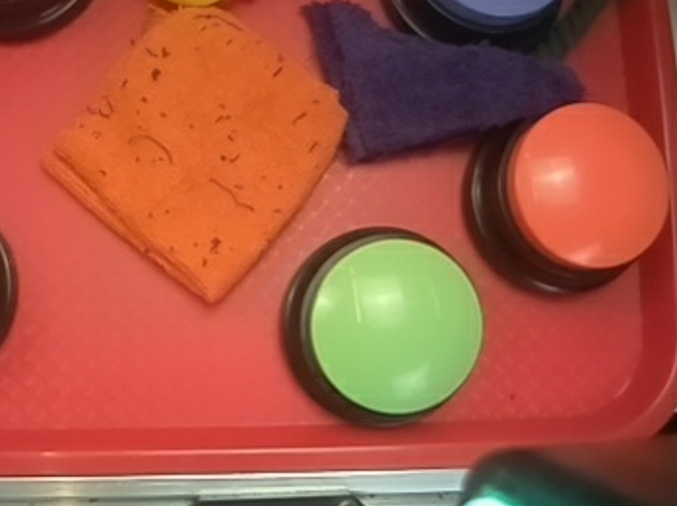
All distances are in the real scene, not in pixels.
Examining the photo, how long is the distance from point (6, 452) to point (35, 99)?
16.0cm

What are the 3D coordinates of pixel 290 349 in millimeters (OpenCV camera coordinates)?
(-20, 42, 279)

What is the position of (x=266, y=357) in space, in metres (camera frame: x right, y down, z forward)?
(-0.031, 0.046, 0.285)

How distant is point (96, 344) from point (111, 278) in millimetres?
30

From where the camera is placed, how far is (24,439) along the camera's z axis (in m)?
0.26

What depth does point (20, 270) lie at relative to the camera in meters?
0.27

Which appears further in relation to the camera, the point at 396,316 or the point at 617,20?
the point at 617,20

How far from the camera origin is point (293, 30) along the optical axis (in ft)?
1.00

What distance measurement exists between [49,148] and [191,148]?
65mm

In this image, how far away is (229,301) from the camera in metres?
0.28

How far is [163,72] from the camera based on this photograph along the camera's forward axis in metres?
0.27

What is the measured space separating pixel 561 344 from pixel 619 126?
99 mm

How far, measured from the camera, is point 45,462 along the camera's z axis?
0.25 meters

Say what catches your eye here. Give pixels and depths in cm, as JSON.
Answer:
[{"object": "orange cloth", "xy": [202, 152], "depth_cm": 27.1}, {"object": "red tray", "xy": [78, 413], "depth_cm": 26.4}, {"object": "green button", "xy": [390, 328], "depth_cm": 26.3}, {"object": "dark blue cloth", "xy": [427, 82], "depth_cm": 29.2}, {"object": "orange button", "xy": [582, 189], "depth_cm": 28.9}]

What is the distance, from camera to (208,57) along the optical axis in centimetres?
27.5

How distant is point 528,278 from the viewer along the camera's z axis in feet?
1.00
